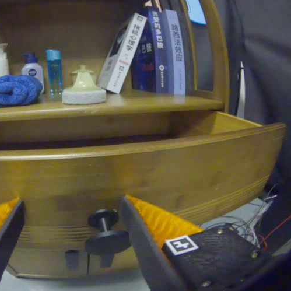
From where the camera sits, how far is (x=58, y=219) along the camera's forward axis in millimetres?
141

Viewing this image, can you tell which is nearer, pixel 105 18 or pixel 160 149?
pixel 160 149

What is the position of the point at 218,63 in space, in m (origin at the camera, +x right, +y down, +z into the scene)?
(0.162, -0.170, 0.327)

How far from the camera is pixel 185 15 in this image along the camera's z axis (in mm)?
360

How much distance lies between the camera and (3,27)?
14.29 inches

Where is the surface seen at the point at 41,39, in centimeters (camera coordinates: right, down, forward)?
(-29.0, -38.2, 44.0)

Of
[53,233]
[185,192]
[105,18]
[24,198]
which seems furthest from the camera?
[105,18]

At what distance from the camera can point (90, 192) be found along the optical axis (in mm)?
142

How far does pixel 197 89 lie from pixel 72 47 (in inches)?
15.83

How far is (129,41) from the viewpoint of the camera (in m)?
0.406

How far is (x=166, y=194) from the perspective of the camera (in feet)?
0.566

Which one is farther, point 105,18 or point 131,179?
point 105,18

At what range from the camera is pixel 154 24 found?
1.309ft

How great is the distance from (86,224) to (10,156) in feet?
0.310

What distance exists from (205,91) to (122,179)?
0.332 metres

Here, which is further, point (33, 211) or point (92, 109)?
point (92, 109)

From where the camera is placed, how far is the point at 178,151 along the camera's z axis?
0.158m

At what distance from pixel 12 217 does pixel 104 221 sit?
7.5 cm

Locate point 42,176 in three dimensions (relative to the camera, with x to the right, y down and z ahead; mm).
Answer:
(-72, 28, 123)

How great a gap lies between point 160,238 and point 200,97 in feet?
1.233

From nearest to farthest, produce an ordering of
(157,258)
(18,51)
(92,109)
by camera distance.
(157,258) < (92,109) < (18,51)

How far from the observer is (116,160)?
13.9cm

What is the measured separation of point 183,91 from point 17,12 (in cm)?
58.4
